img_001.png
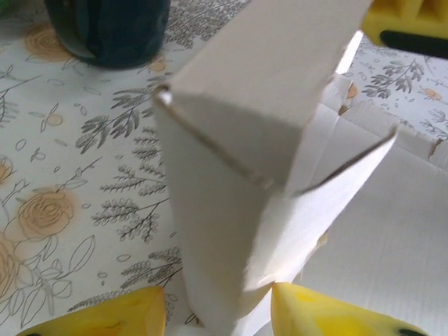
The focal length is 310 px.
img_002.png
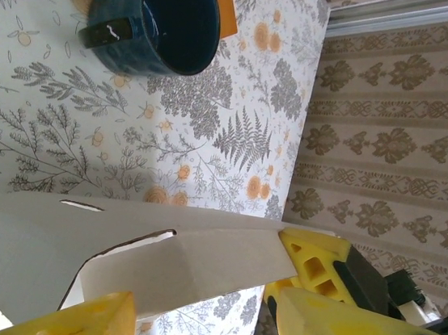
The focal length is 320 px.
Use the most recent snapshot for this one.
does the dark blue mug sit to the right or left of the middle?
left

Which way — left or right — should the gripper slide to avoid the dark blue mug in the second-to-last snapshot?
right

